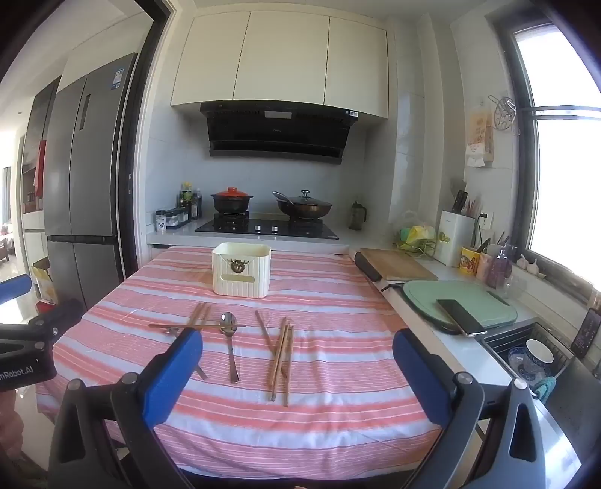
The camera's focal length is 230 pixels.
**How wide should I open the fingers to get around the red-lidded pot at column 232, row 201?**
0.7 ft

